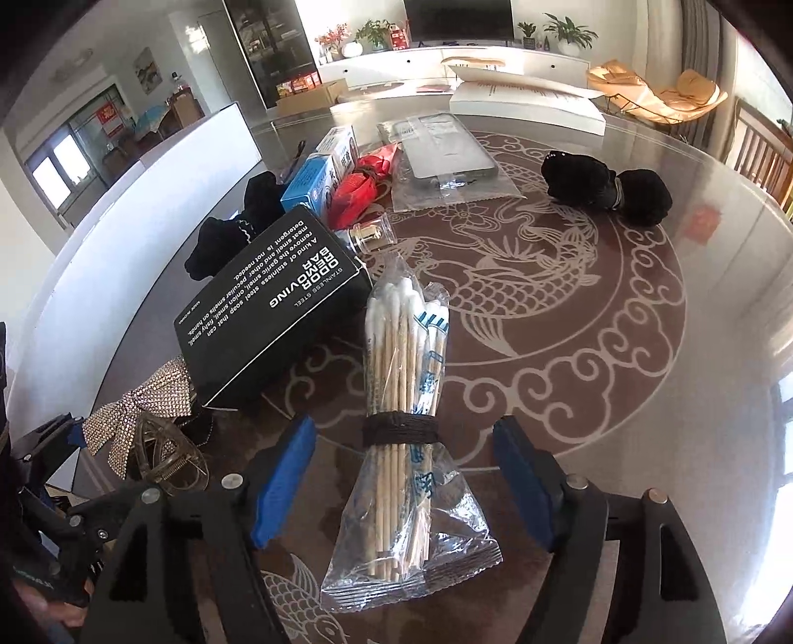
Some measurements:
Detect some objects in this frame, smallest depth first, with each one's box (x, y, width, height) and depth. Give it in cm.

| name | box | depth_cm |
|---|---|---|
| black cardboard box | [174, 206, 198, 203] | 12.9 |
| black fabric bundle | [541, 150, 132, 77] | 15.5 |
| small glass bottle | [335, 214, 62, 43] | 17.8 |
| blue and white box | [281, 155, 59, 66] | 18.2 |
| black fabric bundle | [184, 171, 101, 109] | 18.5 |
| red plastic package | [328, 143, 70, 88] | 19.4 |
| phone case in packaging | [378, 112, 144, 100] | 22.5 |
| white book | [450, 67, 156, 69] | 30.3 |

